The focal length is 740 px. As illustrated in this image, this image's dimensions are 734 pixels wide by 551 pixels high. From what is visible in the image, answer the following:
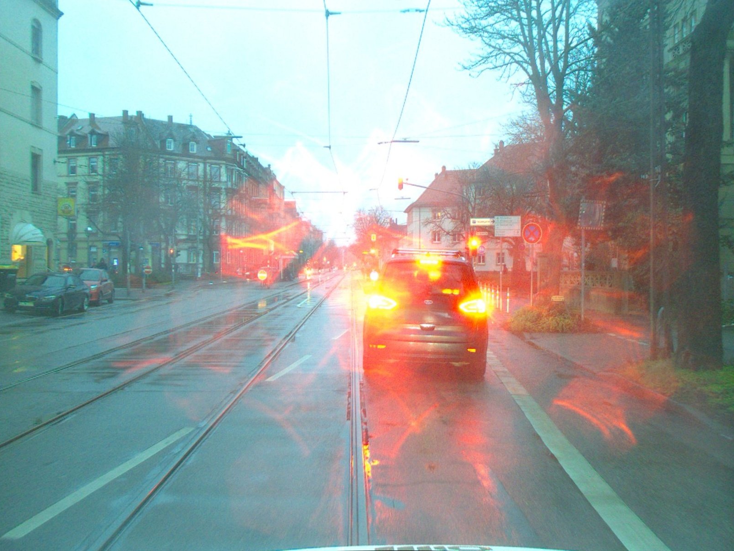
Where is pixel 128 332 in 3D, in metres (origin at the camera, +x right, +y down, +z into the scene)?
(-5.98, 1.36, 18.84)

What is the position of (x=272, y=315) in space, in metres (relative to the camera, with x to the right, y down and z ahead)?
(-6.65, 2.67, 52.52)

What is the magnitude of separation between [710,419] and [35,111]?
40.9 metres

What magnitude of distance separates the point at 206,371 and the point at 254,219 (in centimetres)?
4146

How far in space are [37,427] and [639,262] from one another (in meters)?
18.1

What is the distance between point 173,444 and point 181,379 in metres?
3.96

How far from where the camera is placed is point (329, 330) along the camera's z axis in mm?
10345

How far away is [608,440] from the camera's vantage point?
699 centimetres

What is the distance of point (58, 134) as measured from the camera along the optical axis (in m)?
43.7

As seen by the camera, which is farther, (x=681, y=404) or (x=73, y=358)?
(x=73, y=358)

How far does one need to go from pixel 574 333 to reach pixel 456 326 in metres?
9.23

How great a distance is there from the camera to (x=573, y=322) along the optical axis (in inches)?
746

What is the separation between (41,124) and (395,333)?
37.1 metres

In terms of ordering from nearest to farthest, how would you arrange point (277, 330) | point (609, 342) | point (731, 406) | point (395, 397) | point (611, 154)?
1. point (731, 406)
2. point (395, 397)
3. point (609, 342)
4. point (611, 154)
5. point (277, 330)

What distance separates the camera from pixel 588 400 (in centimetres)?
938

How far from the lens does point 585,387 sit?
1031 centimetres

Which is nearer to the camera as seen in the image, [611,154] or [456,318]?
[456,318]

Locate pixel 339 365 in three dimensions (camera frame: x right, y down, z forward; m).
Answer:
(-0.38, 1.20, 10.40)

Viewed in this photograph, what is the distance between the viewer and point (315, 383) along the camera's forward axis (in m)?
10.1

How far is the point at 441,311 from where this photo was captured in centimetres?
1034

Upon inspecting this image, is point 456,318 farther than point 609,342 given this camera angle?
No

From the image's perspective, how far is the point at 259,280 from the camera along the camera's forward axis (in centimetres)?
5240

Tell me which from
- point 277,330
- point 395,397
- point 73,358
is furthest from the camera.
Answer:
point 277,330
